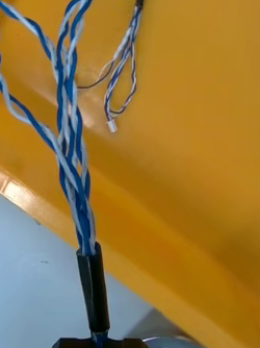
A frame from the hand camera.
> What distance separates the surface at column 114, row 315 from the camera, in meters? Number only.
0.338
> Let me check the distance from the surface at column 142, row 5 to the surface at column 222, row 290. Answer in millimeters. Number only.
190
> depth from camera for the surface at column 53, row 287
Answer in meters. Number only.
0.338
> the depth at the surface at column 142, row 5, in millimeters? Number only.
246
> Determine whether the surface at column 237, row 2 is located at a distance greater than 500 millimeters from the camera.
No
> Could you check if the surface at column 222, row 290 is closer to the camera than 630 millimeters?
Yes
